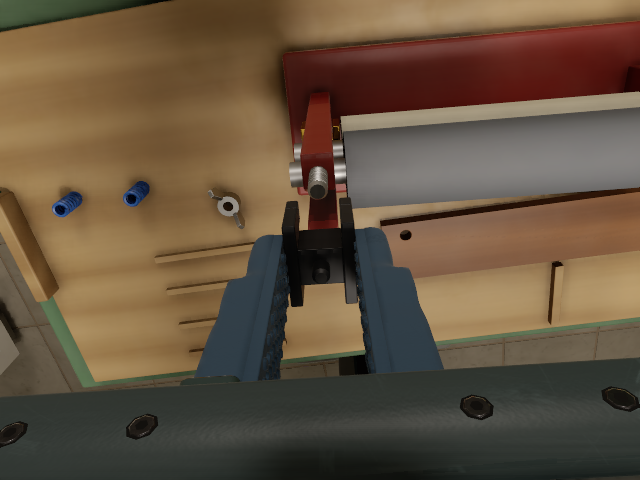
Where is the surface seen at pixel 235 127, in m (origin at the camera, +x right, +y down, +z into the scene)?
(-0.068, -0.090, 0.366)

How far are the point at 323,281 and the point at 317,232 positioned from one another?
0.85 inches

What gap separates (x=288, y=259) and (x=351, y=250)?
22mm

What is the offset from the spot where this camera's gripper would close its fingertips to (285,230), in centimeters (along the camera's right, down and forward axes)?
(-1.2, -0.9, -1.3)

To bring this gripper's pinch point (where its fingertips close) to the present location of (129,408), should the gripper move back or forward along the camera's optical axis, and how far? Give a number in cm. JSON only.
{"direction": "back", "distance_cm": 9.0}

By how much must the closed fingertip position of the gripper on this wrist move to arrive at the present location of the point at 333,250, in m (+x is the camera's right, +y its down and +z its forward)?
(0.004, -0.002, -0.010)

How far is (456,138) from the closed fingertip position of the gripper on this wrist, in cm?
10.9

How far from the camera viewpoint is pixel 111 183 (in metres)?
0.388

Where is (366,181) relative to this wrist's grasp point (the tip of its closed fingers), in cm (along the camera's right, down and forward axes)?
(2.3, -3.5, 6.7)

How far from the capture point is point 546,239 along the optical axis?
39.5 centimetres

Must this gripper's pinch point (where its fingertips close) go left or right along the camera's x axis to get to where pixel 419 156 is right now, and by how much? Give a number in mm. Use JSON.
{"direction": "right", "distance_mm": 49}

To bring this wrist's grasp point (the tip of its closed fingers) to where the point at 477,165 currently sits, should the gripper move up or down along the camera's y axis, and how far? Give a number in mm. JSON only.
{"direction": "up", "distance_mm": 43}

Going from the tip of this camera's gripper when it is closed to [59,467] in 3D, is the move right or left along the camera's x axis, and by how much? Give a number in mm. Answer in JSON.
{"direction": "left", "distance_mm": 37}

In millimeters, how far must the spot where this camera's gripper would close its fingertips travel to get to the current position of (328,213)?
58

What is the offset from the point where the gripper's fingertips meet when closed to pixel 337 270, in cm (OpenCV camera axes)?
(0.6, 0.5, -0.7)

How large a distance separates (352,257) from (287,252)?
0.072 ft

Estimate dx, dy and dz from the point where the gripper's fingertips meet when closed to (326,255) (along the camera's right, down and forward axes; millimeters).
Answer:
(2, 0, -9)

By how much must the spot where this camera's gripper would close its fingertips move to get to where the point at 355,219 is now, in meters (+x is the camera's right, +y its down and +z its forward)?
(0.031, -0.024, 0.237)

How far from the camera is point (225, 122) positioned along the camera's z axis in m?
0.364

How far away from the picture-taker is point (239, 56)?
343 millimetres
